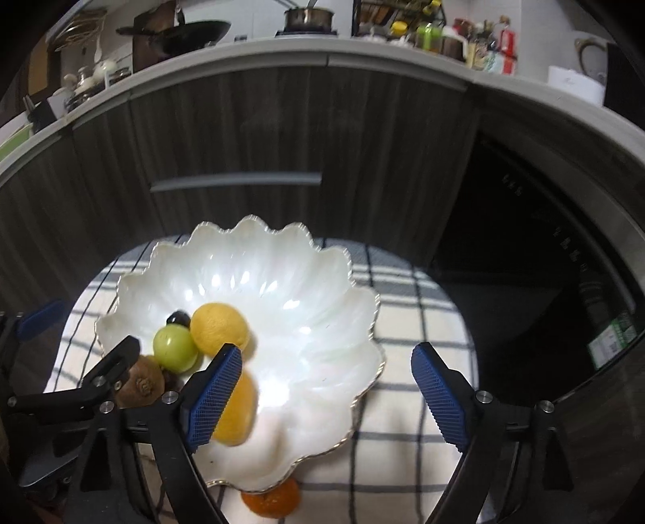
What's the distance to the checked cloth at (403, 290) from the camera position, in millimetres? Use a full sentence. -> The checked cloth at (403, 290) is at a depth of 316 mm.
How far from the camera would you say the spot at pixel (274, 159) is, in millimetres? Use a full sentence. -> The estimated depth of the spot at pixel (274, 159) from the camera is 626 mm.
in the picture how much farther away the spot at pixel (368, 117) is than the spot at pixel (524, 203)
[millimetres] Use a full sentence. -> The extra depth of the spot at pixel (368, 117) over the spot at pixel (524, 203) is 171 mm.
Give an estimate of the distance between the checked cloth at (403, 290) and the spot at pixel (274, 159). [millimetres] Use a full sentence. -> Taking depth into account, the checked cloth at (403, 290) and the spot at pixel (274, 159) are 525 mm apart.
Checking: how far is the spot at pixel (190, 190) from my camera right now, in millimetres? Use a full sentence. -> The camera sees the spot at pixel (190, 190) at a depth of 678 mm.
